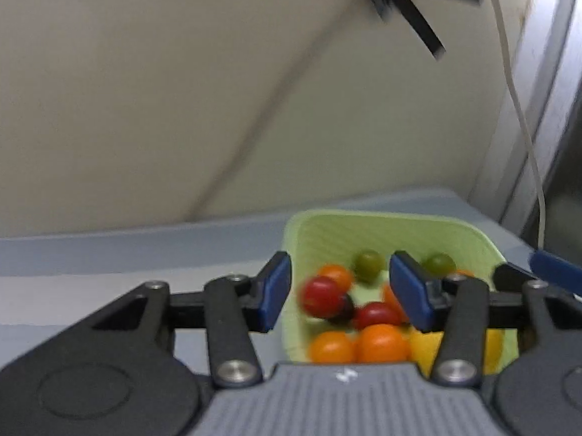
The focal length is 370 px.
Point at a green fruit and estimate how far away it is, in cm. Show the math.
Pixel: (368, 262)
Edge pixels: (357, 279), (376, 252)
Size in the image = sqrt((376 - 357)**2 + (279 - 252)**2) = 33 px
Physical size ~ 2.8 cm
Distance from the camera = focal length * physical size / size in the image = 370 * 2.8 / 33 = 31.4 cm
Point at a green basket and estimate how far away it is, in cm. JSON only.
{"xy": [318, 237], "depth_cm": 30.3}
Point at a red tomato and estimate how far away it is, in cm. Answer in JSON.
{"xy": [321, 300], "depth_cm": 23.6}
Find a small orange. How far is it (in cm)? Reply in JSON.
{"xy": [380, 342], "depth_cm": 20.3}
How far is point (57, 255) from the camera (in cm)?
26.0
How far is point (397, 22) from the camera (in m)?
0.366
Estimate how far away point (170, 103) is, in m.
0.296
